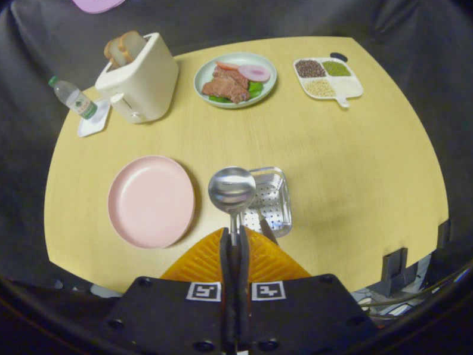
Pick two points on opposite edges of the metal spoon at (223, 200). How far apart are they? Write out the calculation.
Physical size ≈ 3.4 cm
Edges: (209, 195), (245, 209)
Apparent size = sqrt((245 - 209)^2 + (209 - 195)^2) = 39 px
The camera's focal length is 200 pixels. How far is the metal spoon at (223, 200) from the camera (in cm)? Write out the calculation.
Distance from the camera = focal length * physical size / apparent size = 200 * 3.4 / 39 = 17.4 cm
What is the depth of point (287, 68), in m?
0.463
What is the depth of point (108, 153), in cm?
43.9
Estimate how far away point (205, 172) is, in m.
0.373
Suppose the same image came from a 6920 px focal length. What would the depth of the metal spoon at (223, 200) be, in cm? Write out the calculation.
Distance from the camera = focal length * physical size / apparent size = 6920 * 3.4 / 39 = 603.3 cm
